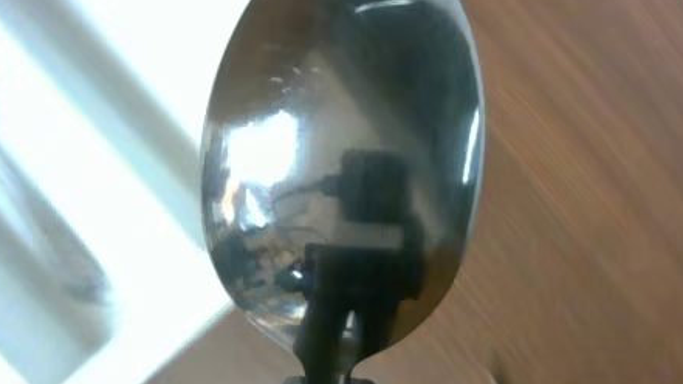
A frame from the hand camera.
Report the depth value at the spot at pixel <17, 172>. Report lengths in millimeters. 272 millimeters.
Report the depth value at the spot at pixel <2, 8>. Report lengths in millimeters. 277 millimeters.
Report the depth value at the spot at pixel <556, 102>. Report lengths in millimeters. 303 millimeters.
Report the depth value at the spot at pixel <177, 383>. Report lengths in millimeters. 273 millimeters.
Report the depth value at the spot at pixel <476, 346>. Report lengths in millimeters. 289 millimeters.
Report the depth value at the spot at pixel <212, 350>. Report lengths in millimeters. 276 millimeters.
